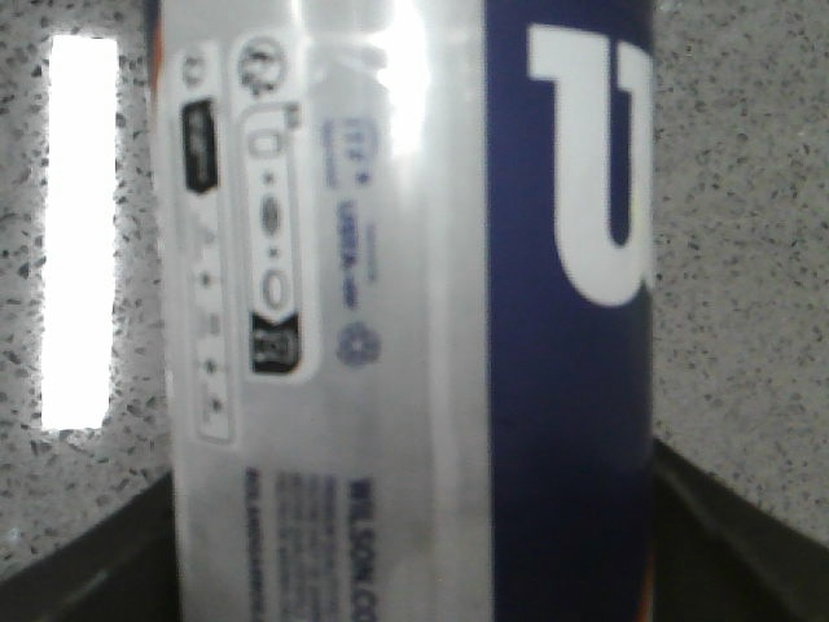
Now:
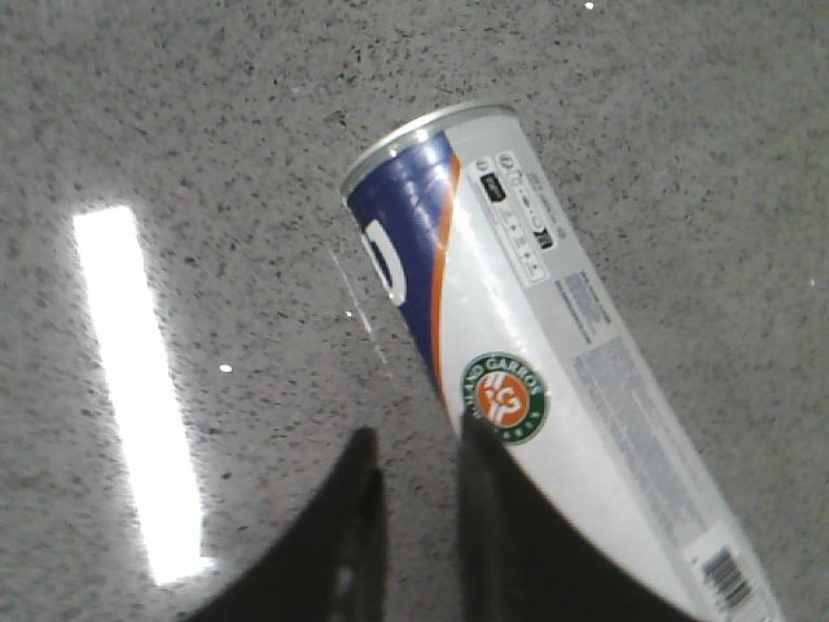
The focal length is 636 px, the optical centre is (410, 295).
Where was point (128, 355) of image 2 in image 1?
out of view
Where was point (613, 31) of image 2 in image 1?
out of view
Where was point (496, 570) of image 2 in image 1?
on the gripper
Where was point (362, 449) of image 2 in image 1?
on the gripper
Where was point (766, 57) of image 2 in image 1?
out of view
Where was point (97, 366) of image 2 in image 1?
out of view
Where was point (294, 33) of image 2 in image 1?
out of view
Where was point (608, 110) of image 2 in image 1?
[730, 46]
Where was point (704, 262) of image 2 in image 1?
[795, 319]
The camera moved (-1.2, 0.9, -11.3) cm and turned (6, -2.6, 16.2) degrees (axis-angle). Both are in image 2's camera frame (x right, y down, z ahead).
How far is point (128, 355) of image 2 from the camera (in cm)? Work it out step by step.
Match in image 1: out of view, so can't triangulate
Depth by eye ~ 24.5 cm
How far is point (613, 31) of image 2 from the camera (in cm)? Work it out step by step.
Match in image 1: out of view, so can't triangulate
Depth by eye ~ 32.8 cm
